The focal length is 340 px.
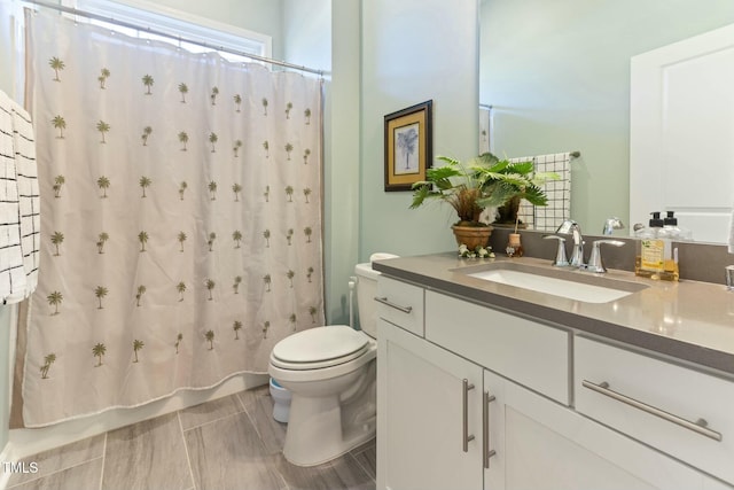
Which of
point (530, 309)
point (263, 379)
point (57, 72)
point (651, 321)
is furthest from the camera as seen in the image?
point (263, 379)

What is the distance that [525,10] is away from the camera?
4.27 feet

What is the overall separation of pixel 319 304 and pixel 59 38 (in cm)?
181

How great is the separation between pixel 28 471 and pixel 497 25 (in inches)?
105

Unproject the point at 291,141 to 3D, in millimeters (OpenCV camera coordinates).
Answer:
(-455, -625, 2080)

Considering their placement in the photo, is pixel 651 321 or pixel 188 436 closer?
pixel 651 321

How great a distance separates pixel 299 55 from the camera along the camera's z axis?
2355mm

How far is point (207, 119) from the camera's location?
1.86 meters

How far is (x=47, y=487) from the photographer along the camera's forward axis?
1.36 m

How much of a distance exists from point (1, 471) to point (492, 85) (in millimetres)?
2521

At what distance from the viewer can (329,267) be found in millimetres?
2172

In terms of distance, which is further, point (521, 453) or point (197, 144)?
point (197, 144)

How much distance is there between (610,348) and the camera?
0.59 m

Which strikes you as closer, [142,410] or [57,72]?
[57,72]

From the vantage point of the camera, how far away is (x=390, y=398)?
1.14 meters

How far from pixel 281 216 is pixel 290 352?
884 mm

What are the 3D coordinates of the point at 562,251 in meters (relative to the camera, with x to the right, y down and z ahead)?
(0.64, 0.02, 1.13)

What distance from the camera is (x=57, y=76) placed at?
150 cm

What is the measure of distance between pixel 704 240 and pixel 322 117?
1.88 m

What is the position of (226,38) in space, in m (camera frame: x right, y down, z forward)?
(-0.99, -1.45, 2.42)

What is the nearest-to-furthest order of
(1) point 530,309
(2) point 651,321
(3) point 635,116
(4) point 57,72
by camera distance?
1. (2) point 651,321
2. (1) point 530,309
3. (3) point 635,116
4. (4) point 57,72

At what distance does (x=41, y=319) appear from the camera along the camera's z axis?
1516 millimetres

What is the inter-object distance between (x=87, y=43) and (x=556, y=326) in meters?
2.15
